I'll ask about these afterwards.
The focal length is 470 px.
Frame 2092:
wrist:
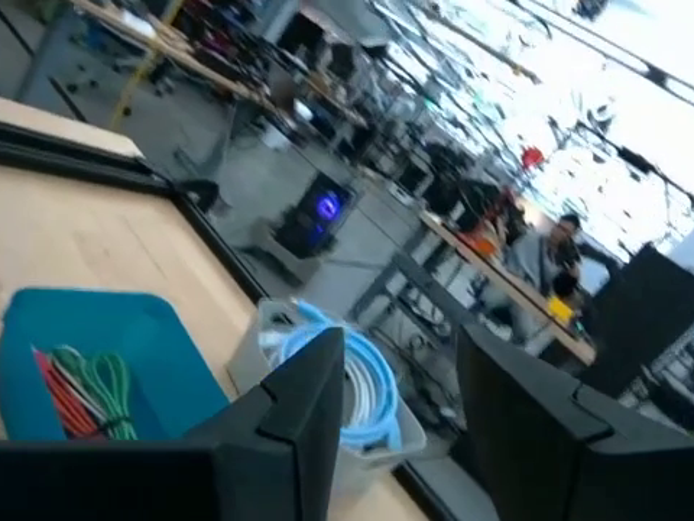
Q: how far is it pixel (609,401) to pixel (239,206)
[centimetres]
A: 320
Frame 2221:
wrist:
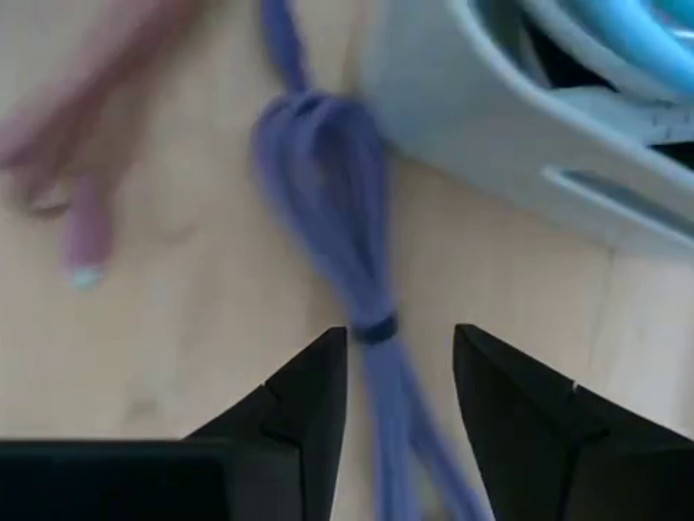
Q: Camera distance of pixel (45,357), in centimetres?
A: 13
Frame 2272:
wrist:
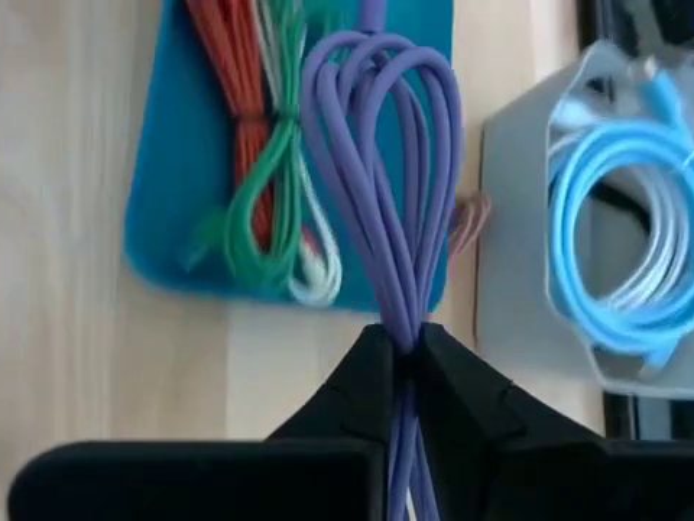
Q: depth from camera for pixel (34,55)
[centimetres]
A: 19
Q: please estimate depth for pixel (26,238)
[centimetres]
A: 18
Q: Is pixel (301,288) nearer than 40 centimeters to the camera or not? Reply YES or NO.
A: YES
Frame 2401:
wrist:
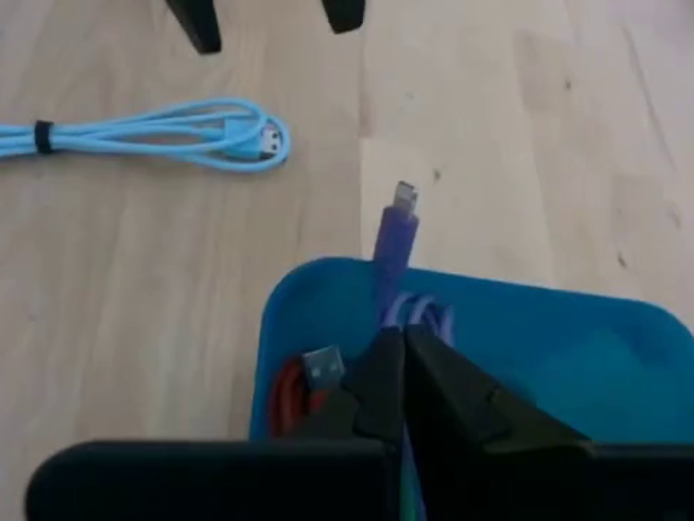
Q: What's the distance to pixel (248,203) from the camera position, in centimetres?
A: 19
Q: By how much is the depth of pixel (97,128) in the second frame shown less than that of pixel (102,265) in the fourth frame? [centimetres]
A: 5
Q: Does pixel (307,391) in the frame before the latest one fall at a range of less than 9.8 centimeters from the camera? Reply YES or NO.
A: NO
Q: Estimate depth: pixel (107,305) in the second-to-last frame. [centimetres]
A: 19
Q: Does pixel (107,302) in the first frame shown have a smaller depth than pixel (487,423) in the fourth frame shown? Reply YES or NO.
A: NO
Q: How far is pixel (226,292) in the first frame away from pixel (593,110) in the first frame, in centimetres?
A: 372
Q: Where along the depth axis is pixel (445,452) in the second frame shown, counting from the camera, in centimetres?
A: 14
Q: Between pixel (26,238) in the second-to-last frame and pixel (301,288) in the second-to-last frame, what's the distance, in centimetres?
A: 11
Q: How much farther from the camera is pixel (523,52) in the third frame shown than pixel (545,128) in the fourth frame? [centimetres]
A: 11
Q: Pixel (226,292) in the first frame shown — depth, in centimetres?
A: 62
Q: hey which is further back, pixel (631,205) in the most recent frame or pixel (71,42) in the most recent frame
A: pixel (631,205) in the most recent frame
